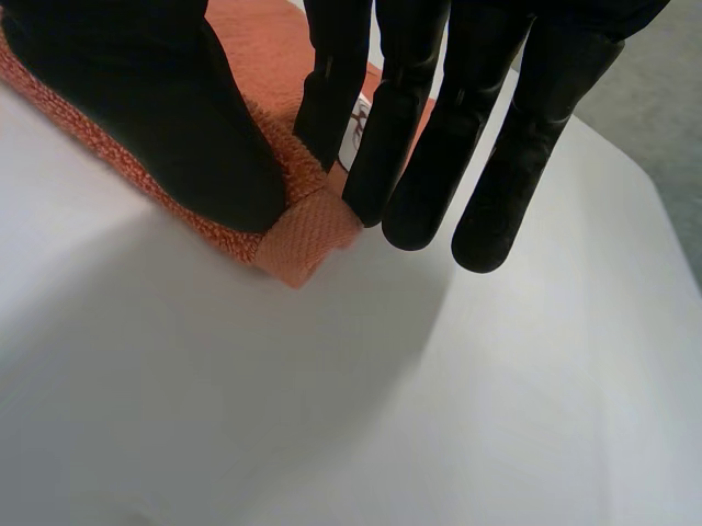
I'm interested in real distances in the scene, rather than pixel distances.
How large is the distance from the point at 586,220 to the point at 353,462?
0.992 feet

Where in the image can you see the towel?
[302,236]

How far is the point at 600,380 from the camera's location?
0.256m

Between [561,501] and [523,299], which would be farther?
[523,299]

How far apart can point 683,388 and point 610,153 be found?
33.4 cm

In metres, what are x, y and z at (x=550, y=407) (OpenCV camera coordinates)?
(0.106, 0.077, 0.224)

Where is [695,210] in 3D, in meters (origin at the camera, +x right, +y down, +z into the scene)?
(0.481, -0.067, 0.589)

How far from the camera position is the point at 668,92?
1.753 ft

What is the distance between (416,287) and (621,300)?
18.8cm

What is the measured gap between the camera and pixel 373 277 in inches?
8.14

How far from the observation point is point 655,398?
27.7 centimetres

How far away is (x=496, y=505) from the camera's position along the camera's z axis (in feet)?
0.588

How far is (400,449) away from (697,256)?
26.29 inches

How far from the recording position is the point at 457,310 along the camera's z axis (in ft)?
0.739

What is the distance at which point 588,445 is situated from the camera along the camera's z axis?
224 mm

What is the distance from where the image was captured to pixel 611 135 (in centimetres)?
58.3

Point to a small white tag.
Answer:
[358,126]

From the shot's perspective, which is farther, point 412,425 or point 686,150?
point 686,150

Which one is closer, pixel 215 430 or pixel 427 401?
pixel 215 430
